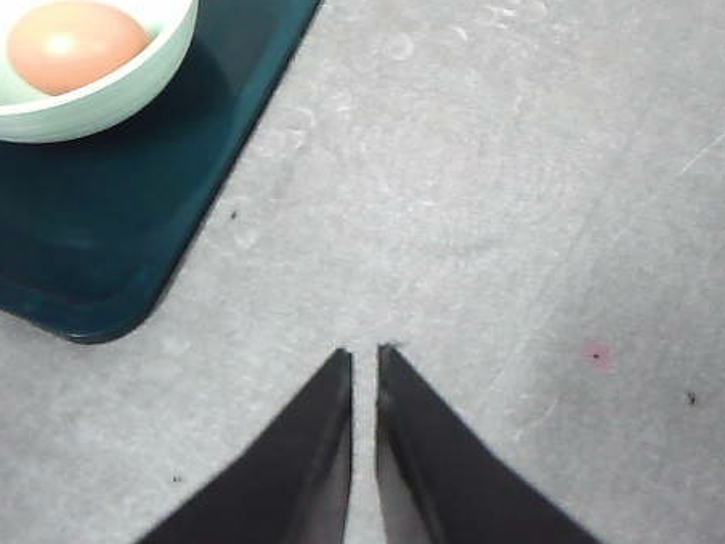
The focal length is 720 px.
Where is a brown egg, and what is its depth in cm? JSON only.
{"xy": [77, 47], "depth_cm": 30.7}
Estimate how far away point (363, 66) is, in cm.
34.9
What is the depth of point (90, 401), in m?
0.274
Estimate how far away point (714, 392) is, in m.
0.278
